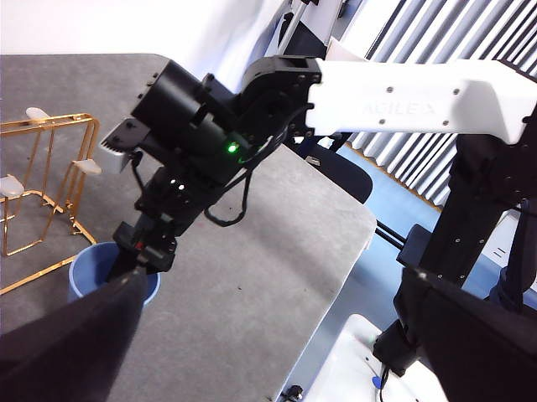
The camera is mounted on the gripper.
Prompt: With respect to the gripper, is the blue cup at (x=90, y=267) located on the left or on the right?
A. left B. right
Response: A

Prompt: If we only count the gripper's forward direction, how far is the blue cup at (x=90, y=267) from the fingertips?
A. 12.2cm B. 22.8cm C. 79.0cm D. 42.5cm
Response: B

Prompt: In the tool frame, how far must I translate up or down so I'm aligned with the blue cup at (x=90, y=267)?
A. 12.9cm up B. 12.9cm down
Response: B

